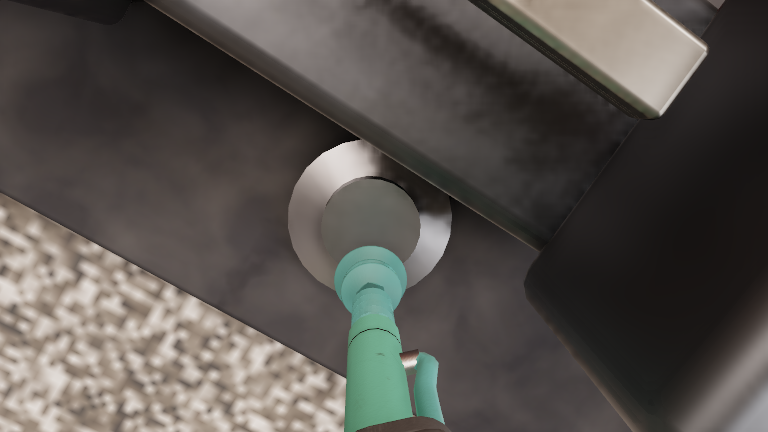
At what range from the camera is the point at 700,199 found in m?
0.147

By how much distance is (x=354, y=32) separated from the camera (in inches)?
7.49

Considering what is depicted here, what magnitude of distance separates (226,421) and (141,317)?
8.7 cm

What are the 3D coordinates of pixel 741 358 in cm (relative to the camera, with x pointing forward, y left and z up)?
(11.4, -8.0, -3.2)

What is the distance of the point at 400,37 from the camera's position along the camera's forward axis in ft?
0.628

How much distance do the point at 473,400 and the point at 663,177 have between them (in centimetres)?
20.0

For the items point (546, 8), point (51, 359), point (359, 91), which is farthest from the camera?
point (51, 359)

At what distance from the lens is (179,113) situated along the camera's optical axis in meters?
0.267

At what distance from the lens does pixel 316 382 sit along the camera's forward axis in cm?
32.3

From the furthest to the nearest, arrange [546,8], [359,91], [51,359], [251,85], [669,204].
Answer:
[51,359] → [251,85] → [359,91] → [669,204] → [546,8]

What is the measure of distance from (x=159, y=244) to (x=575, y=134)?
223 mm

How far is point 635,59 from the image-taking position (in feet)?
0.439

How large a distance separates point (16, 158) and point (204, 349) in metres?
0.148

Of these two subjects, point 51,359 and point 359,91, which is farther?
point 51,359

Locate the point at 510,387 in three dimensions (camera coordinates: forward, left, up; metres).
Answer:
(0.316, -0.079, -0.107)

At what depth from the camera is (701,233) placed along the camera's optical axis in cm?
13.9

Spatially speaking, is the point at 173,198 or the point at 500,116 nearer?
the point at 500,116

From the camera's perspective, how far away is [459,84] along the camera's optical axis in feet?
0.645

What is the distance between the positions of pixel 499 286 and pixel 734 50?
169mm

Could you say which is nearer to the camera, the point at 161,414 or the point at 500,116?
the point at 500,116

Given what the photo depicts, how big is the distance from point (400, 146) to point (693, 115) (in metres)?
0.103

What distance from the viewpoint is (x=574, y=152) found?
205 mm

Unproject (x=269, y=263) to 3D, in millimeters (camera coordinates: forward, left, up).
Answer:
(289, 65, -27)
